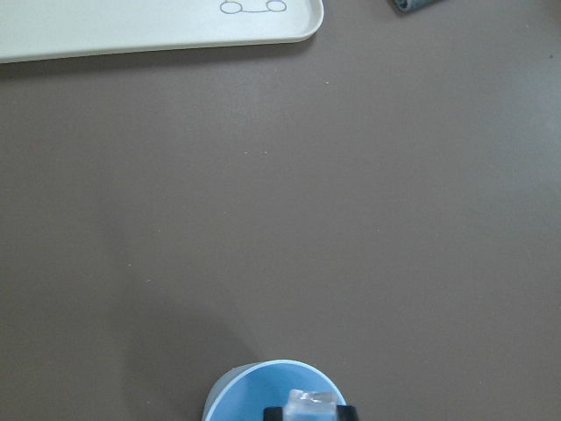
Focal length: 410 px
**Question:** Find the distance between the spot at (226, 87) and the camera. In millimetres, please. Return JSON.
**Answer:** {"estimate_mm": 324}

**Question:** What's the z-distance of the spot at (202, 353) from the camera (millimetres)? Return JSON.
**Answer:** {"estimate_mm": 271}

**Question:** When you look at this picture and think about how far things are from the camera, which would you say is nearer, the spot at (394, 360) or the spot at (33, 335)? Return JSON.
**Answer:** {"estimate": "spot at (33, 335)"}

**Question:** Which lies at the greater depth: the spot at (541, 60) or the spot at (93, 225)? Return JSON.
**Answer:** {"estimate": "spot at (541, 60)"}

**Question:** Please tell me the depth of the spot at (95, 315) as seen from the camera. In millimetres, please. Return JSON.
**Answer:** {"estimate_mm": 259}

